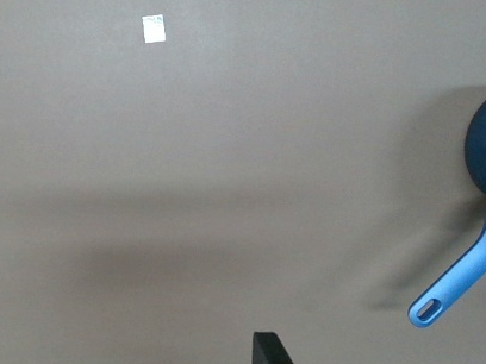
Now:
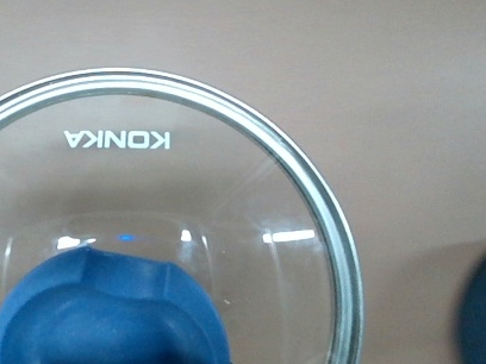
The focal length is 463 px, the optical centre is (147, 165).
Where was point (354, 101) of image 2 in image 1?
out of view
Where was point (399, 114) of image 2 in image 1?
out of view
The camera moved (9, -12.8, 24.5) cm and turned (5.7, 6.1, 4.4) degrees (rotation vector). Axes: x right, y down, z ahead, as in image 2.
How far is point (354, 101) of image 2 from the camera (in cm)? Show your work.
In image 1: out of view, so can't triangulate
Estimated depth ≈ 33.6 cm
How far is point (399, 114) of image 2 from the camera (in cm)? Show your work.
In image 1: out of view, so can't triangulate
Estimated depth ≈ 33.9 cm
